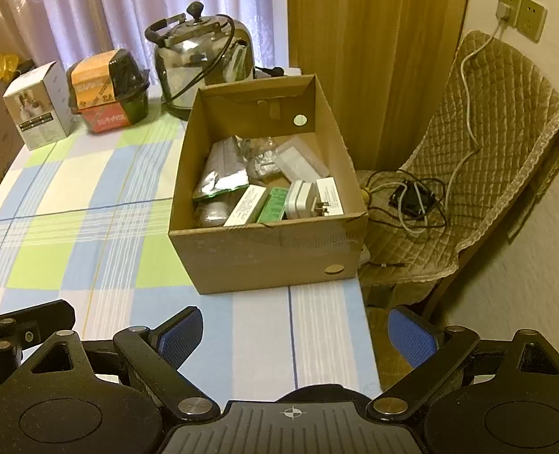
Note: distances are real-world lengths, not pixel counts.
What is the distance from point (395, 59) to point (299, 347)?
82.6 cm

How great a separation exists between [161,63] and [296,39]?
0.36m

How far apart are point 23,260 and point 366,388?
0.61 metres

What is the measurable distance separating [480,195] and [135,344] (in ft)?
2.59

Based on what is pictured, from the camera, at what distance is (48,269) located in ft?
1.55

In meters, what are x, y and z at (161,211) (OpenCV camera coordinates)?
(-0.200, -0.027, 0.540)

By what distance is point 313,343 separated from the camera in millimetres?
383

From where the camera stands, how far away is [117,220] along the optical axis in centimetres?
53.3

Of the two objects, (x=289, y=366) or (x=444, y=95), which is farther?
(x=444, y=95)

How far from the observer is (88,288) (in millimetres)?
447

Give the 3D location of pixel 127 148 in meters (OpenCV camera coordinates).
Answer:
(-0.332, -0.171, 0.661)

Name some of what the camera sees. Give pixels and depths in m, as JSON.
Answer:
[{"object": "white carton", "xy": [245, 213], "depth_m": 0.425}, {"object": "white plug adapter", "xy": [304, 201], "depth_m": 0.437}, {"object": "silver pouch", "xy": [222, 181], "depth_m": 0.460}, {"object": "quilted cover", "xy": [484, 172], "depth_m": 0.663}, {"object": "green pack", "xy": [273, 210], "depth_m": 0.446}]

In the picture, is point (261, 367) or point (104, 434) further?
point (261, 367)

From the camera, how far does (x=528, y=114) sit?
0.49 meters

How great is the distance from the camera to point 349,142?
3.492ft

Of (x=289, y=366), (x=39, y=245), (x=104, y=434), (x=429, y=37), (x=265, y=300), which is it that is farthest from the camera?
(x=429, y=37)

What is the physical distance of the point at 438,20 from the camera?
0.72 m

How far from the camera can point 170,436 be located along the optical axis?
4.8 centimetres
